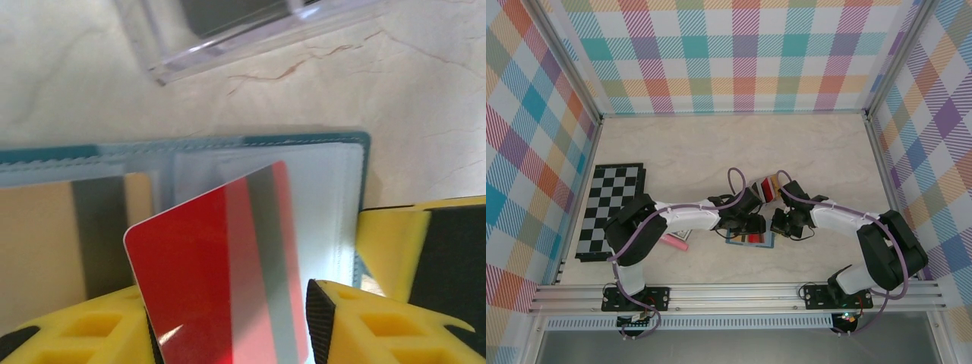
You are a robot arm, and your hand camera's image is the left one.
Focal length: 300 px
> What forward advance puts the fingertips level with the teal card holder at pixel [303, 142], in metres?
Around 0.037m
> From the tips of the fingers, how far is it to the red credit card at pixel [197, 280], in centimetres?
Around 2.1cm
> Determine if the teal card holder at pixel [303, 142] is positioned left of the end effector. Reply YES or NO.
NO
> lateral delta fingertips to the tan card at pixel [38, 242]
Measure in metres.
0.052m to the left
